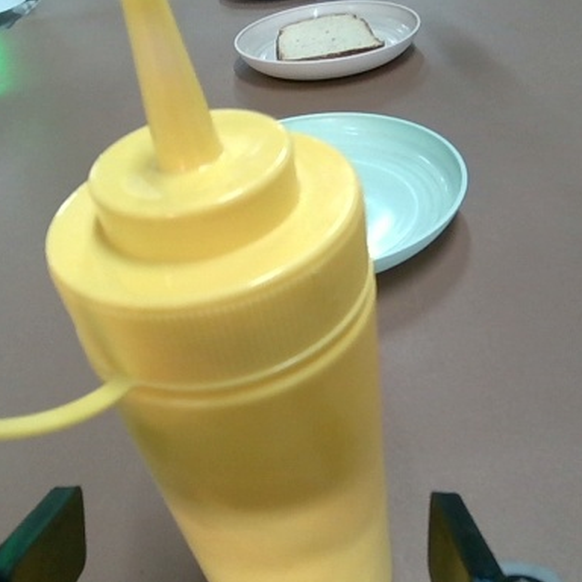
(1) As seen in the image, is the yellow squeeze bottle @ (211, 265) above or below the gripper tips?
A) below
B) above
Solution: B
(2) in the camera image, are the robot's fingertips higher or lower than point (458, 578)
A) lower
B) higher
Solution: B
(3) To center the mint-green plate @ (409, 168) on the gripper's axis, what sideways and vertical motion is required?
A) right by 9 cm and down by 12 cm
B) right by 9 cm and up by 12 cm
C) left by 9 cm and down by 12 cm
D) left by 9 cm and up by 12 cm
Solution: B
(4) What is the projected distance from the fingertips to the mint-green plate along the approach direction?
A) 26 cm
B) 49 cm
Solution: A
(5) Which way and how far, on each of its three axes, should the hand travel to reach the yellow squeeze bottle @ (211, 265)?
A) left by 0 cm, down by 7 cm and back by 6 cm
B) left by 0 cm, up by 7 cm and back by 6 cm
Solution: B
